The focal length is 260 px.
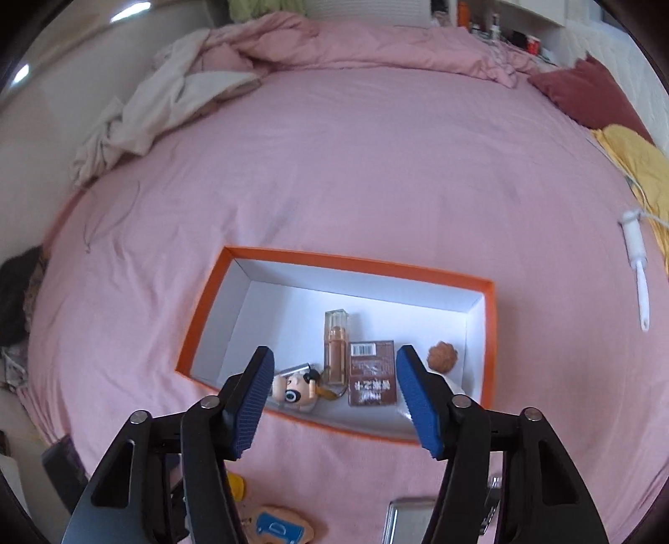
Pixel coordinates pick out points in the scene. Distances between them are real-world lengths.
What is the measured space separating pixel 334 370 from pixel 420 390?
0.136 metres

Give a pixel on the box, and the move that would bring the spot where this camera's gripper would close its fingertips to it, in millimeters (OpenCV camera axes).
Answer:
(200, 309), offset (-116, -14, 72)

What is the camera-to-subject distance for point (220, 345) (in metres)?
0.230

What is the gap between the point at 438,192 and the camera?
0.300 metres

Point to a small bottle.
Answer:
[336, 347]

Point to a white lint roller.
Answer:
(635, 260)

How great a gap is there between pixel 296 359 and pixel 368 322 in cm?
7.5

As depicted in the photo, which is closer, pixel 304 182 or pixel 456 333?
pixel 456 333

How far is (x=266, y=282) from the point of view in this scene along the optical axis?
26.9 centimetres

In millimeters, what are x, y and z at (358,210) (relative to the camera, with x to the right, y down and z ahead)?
(30, -89, 302)

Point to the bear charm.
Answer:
(277, 527)

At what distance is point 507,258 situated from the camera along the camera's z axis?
0.243 metres

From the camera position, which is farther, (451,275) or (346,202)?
(346,202)

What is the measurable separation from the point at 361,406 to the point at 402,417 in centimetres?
3.6

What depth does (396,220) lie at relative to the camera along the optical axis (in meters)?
0.287

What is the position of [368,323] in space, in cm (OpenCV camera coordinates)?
(3.2, 3.6, 23.5)

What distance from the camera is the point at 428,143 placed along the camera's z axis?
35.2 centimetres

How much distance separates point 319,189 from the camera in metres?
0.329

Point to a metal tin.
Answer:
(407,519)

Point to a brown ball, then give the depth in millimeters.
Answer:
(442, 356), 198 millimeters

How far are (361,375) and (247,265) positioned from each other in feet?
0.483

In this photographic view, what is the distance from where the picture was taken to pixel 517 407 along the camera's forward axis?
0.173 meters

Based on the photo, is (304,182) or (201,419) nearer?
(201,419)
